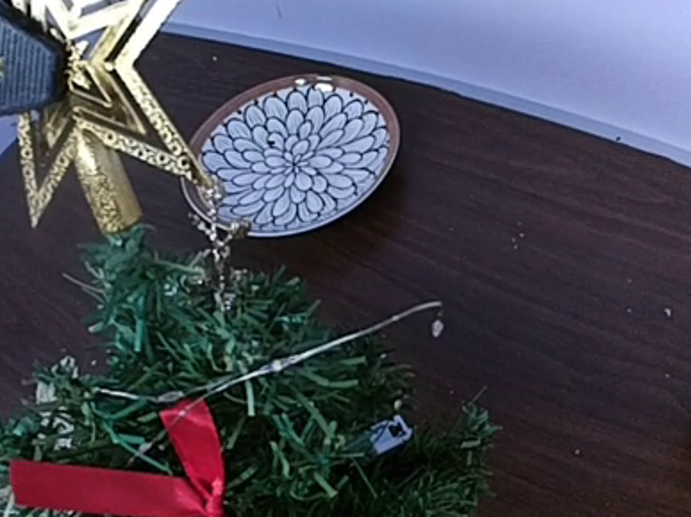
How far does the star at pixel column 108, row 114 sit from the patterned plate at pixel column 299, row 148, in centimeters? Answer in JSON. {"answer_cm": 44.9}
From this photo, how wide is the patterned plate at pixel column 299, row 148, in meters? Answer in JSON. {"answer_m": 0.174}
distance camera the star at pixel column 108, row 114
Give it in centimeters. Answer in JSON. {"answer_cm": 13.8}
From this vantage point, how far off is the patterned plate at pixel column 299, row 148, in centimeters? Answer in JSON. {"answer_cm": 58.1}
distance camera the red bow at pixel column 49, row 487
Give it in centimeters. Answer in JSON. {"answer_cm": 12.7}
